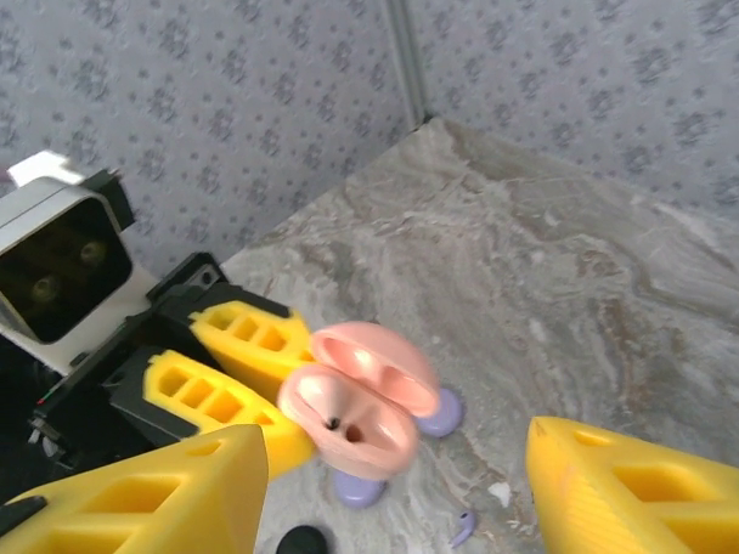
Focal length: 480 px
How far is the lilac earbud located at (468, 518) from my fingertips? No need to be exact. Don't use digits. fifteen inches
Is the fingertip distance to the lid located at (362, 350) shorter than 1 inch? no
